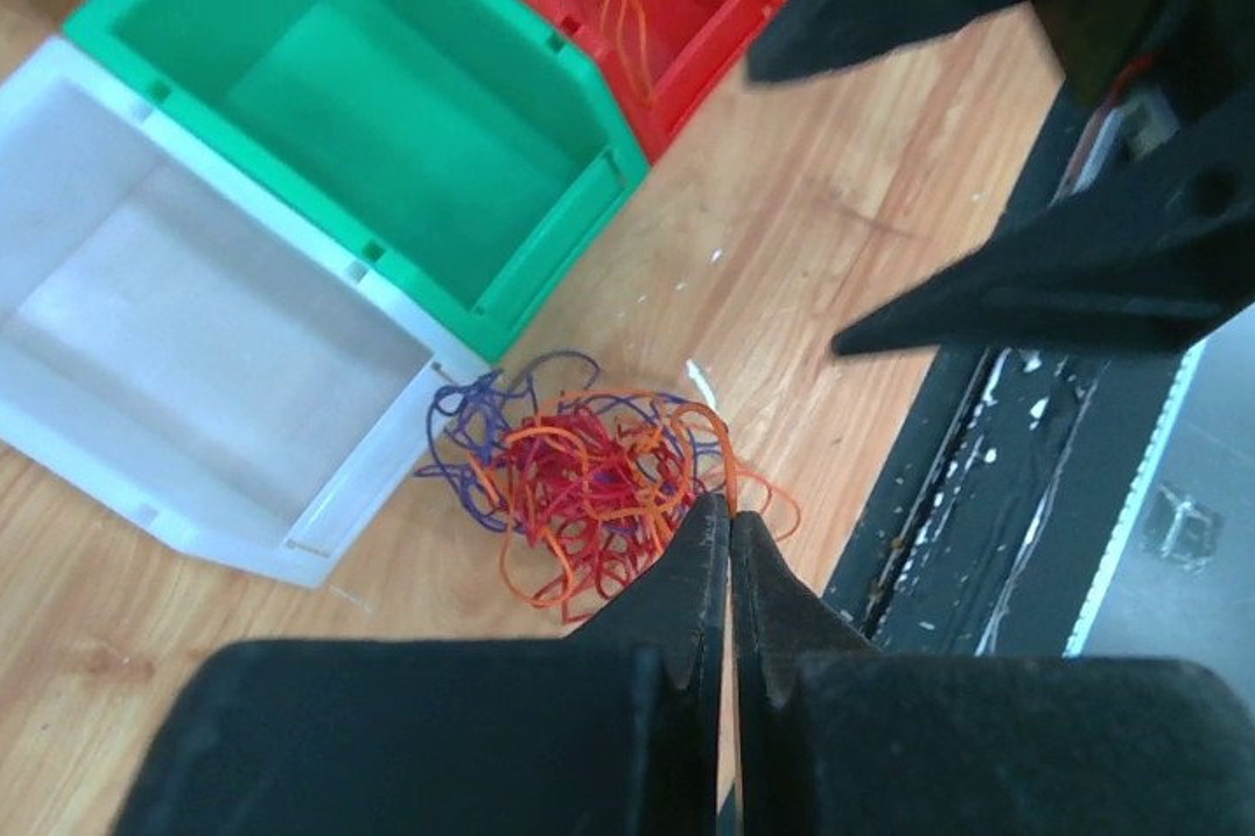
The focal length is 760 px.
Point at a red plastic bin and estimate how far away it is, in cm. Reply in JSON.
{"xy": [666, 65], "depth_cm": 37.8}
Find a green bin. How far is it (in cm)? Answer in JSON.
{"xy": [412, 111], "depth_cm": 36.1}
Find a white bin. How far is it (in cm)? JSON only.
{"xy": [210, 368], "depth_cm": 33.5}
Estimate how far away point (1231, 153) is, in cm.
11.5
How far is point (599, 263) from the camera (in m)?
0.385
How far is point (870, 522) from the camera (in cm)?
42.6
